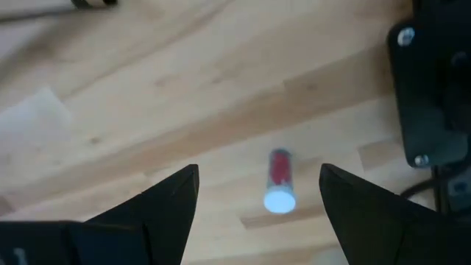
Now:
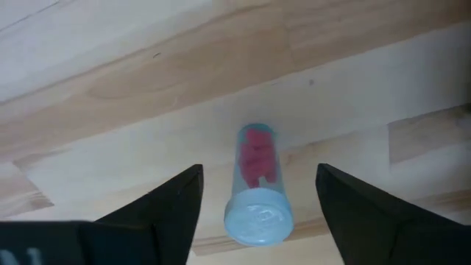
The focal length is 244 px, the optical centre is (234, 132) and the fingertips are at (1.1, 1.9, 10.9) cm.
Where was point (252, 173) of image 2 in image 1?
[277, 177]
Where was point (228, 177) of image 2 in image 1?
[265, 180]
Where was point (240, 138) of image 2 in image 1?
[270, 157]
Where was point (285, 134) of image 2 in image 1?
[298, 153]
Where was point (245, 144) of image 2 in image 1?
[273, 162]
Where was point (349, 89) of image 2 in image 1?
[331, 129]
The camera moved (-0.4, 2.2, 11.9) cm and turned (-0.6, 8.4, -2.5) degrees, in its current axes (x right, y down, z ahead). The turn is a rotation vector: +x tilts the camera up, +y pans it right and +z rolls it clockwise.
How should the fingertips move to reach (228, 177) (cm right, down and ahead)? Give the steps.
Match in image 1: (265, 180)
Lens distortion: small
Corrected for the turn = (265, 180) rotated by (0.6, -8.4, 2.5) degrees = (227, 178)
Disparity in x = 227 − 228 = -1 px, too small to triangulate
Depth by eye ≈ 17.3 cm
Right of the camera = (x − centre x) × depth / focal length = (228 − 234) × 17.3 / 244 = -0.4 cm
Down from the camera = (y − centre y) × depth / focal length = (177 − 132) × 17.3 / 244 = 3.2 cm
From the fingertips = (right, down, depth) − fingertips = (-0.4, 3.2, 17.3) − (1.1, 1.9, 10.9) = (-1.5, 1.3, 6.4) cm
If I closed now, would that point be between the fingertips? no
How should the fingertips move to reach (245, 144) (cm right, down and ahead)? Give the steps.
Match in image 1: (273, 162)
Lens distortion: small
Corrected for the turn = (273, 162) rotated by (0.6, -8.4, 2.5) degrees = (236, 160)
Disparity in y = 160 − 144 = 16 px
Pixels from centre = 160 − 132 = 28 px
Depth = (focal length × move down − pixels from centre × move ahead) / disparity = (244 × 2.2 − 28 × 11.9) / 16 = (536.8 − 333.2) / 16 = 203.6 / 16 = 12.7 cm
Right of the camera = (x − centre x) × depth / focal length = (245 − 234) × 12.7 / 244 = 0.6 cm
Down from the camera = (y − centre y) × depth / focal length = (144 − 132) × 12.7 / 244 = 0.6 cm
From the fingertips = (right, down, depth) − fingertips = (0.6, 0.6, 12.7) − (1.1, 1.9, 10.9) = (-0.5, -1.3, 1.8) cm
If I closed now, would that point be between the fingertips? no
